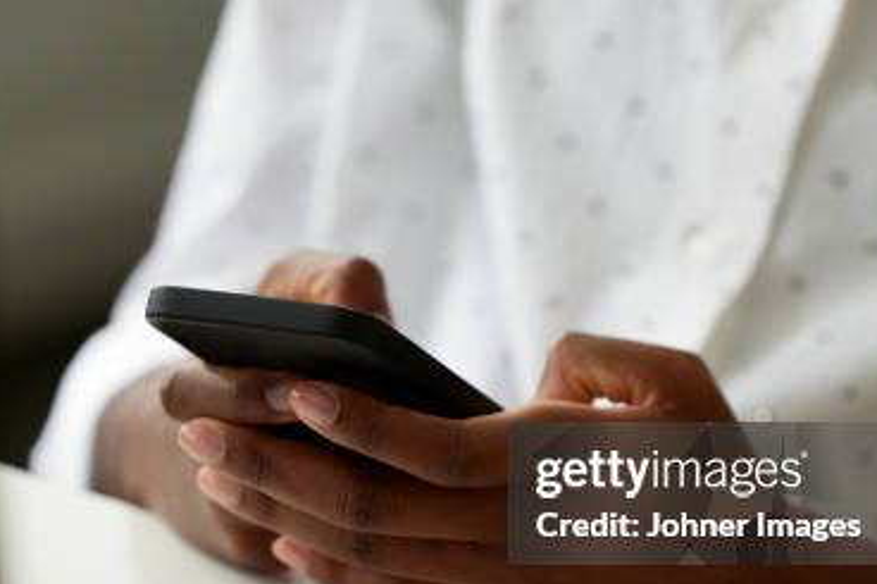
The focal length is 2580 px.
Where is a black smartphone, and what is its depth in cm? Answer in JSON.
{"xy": [315, 349], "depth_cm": 74.3}
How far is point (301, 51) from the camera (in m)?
1.104
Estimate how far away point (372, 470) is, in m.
0.802
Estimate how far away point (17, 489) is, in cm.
88.0
